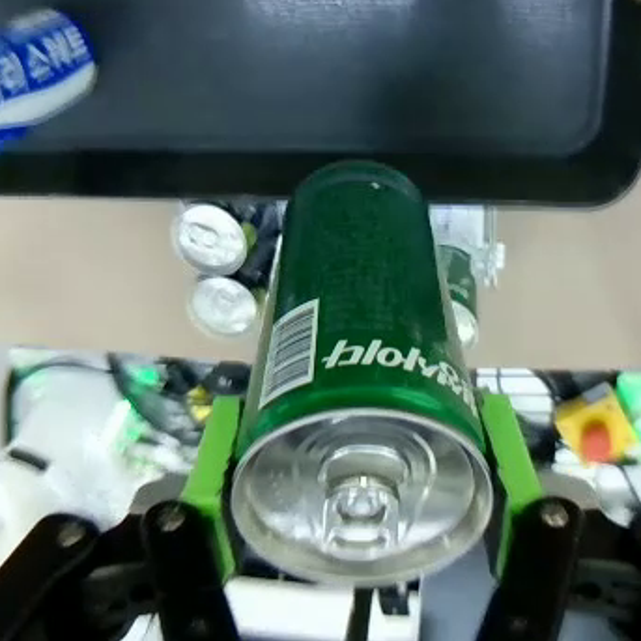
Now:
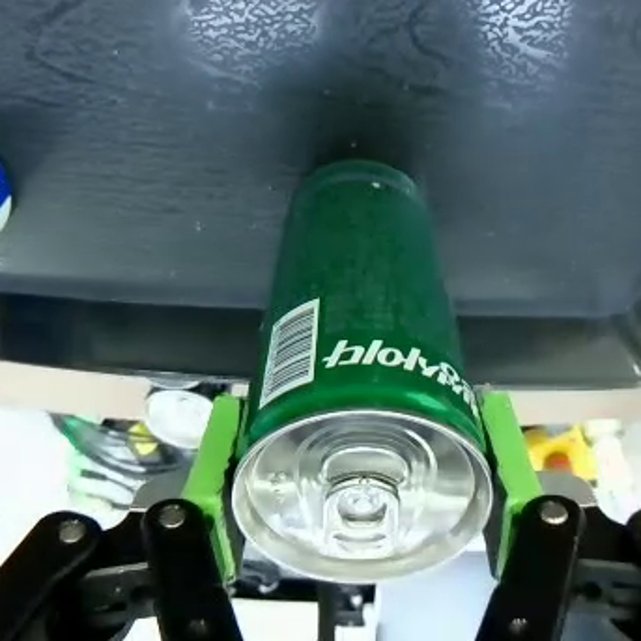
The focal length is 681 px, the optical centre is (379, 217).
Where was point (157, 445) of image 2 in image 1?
[213, 411]
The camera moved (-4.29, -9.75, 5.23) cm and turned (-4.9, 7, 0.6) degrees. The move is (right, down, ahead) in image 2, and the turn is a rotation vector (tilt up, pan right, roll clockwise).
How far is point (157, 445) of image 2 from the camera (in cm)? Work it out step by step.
Match in image 1: (213, 411)
Lens distortion: too large to triangulate
Depth by eye ~ 76.9 cm
